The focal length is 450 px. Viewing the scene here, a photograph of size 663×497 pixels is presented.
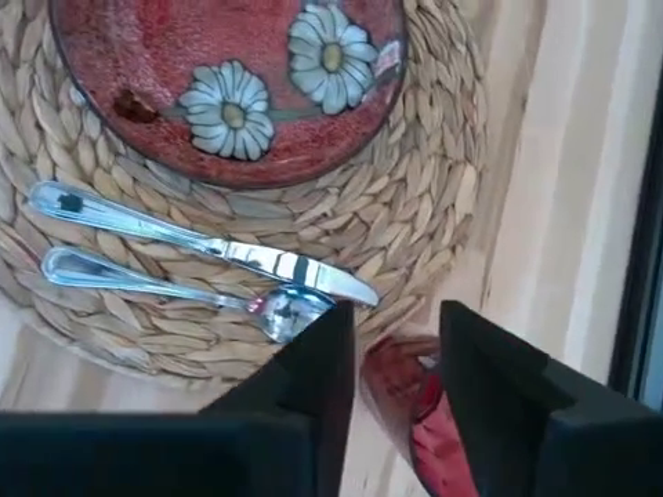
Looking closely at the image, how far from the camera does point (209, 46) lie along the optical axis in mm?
285

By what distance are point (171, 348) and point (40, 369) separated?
0.240ft

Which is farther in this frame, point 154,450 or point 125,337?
point 125,337

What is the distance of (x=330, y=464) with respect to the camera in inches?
2.72

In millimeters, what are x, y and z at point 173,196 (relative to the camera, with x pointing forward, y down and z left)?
(287, -32, 98)

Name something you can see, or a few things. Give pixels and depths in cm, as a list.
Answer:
- spoon (287, 314): 27.2 cm
- knife (209, 246): 28.5 cm

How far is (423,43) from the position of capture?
1.102 ft

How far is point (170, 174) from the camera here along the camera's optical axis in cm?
28.6

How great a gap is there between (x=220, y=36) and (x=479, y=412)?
28.1 centimetres

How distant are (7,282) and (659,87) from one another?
0.536 metres

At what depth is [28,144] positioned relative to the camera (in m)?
0.268

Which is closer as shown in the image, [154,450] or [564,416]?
[154,450]

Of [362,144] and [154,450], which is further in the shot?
[362,144]

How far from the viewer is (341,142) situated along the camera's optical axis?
29.0 centimetres

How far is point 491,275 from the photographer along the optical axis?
1.137 ft

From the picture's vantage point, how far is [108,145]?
10.97 inches

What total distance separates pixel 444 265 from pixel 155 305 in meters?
0.197

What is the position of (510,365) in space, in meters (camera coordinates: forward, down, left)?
(0.071, 0.019, -0.029)
